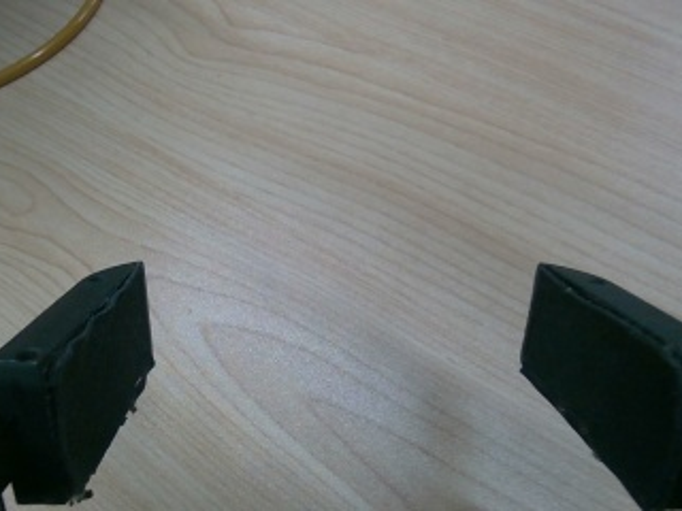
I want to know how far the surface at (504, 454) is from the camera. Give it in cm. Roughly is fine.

That's 14cm.

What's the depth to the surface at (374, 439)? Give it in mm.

Looks like 138mm.

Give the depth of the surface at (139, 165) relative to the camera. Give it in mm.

It's 173mm away.

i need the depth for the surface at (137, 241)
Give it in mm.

I'd estimate 160mm.

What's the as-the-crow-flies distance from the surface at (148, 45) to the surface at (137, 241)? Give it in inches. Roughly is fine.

Just about 4in.

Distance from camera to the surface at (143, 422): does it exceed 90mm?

yes

